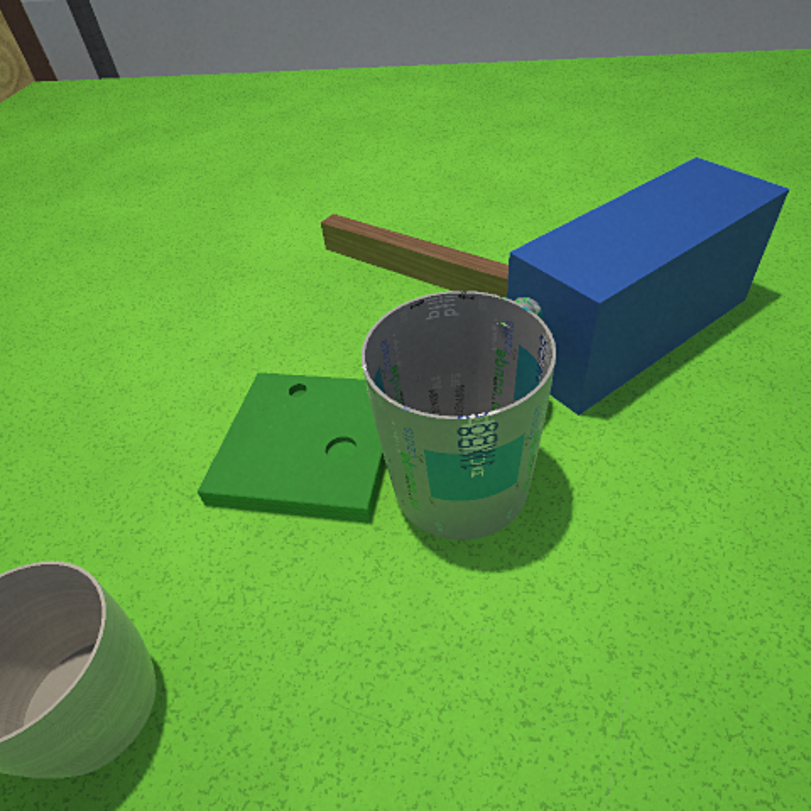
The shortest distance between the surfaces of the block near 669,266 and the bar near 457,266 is 0.4 centimetres.
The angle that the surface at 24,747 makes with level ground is 89 deg.
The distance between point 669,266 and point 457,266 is 13.2 centimetres.
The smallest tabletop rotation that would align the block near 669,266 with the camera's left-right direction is 36 deg.
